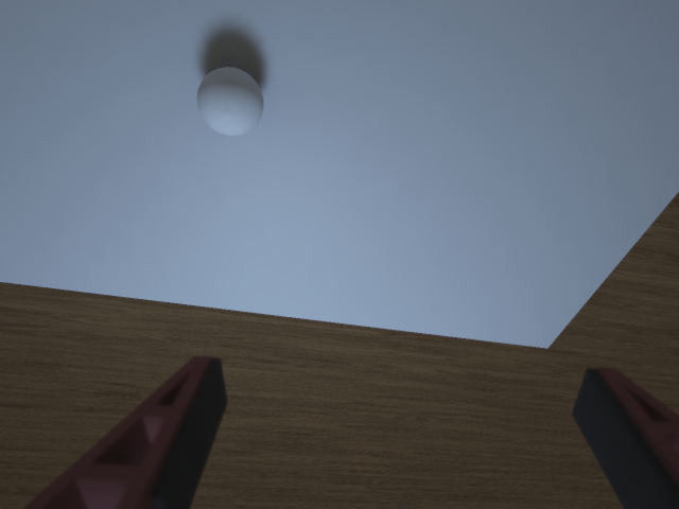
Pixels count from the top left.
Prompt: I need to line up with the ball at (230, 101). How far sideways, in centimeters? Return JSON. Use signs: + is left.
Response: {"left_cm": 8.9}

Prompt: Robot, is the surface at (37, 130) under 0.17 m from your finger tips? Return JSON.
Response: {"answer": false}

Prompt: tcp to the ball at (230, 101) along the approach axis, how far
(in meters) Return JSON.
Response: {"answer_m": 0.203}

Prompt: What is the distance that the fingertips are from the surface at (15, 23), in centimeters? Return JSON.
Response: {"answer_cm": 32.3}

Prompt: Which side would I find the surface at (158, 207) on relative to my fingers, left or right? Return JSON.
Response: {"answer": "left"}

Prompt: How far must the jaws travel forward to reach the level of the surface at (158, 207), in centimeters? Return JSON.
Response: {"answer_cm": 25.4}

